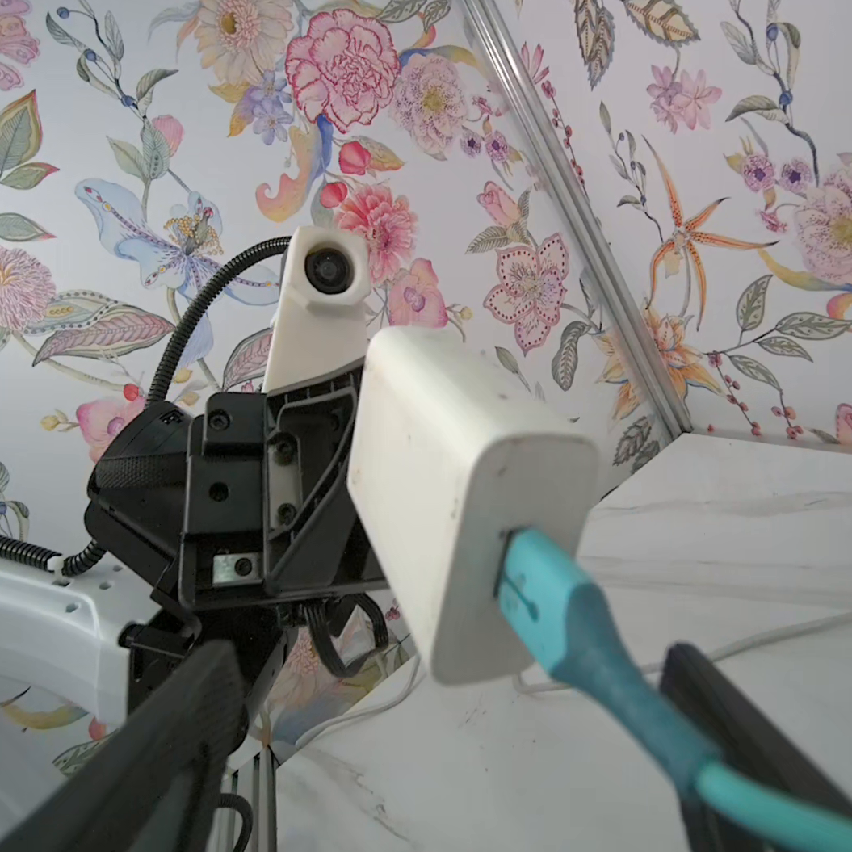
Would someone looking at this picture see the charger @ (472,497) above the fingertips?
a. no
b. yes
b.
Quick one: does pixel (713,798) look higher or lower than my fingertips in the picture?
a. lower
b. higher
a.
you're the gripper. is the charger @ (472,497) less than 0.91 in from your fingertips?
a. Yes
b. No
b.
